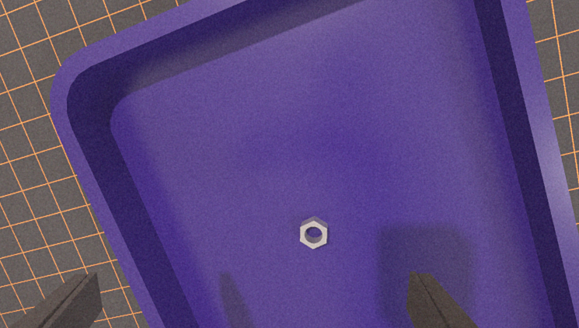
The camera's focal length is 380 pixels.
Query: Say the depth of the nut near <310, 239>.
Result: 18.9 centimeters
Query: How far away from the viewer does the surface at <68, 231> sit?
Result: 21.4 centimeters
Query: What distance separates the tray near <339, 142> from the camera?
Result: 17.9 centimeters
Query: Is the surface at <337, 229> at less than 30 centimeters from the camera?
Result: yep
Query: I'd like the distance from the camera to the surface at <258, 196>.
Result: 19.1 centimeters
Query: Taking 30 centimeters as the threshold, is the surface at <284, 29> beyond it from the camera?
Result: nope
